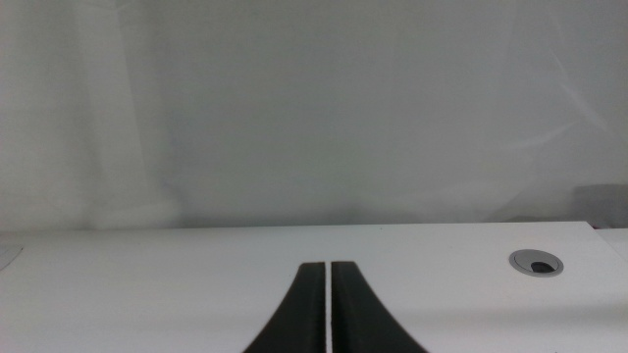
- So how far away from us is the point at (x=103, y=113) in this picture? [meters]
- approximately 0.585 metres
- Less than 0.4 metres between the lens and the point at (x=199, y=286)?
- no
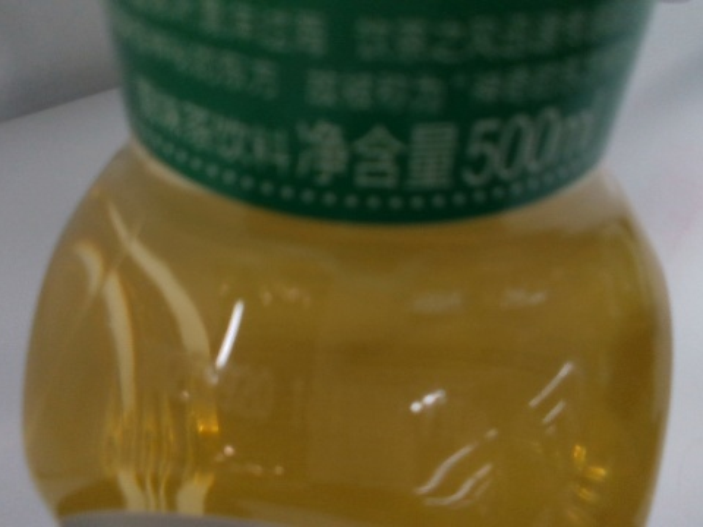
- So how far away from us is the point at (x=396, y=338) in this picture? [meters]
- approximately 0.226 metres
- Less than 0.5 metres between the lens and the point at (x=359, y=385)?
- yes
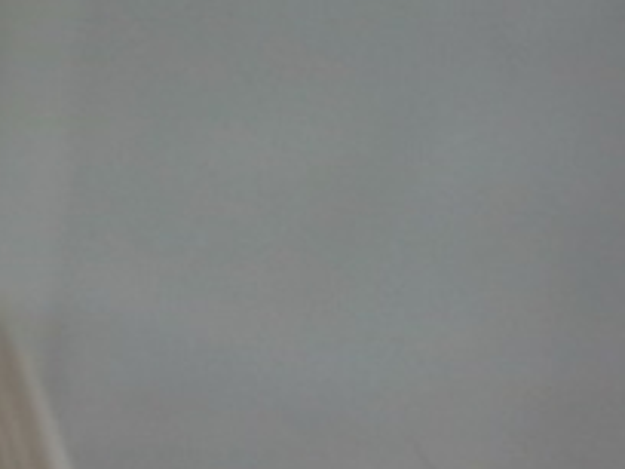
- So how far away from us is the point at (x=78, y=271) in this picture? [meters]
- approximately 0.527 metres
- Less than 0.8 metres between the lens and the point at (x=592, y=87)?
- yes
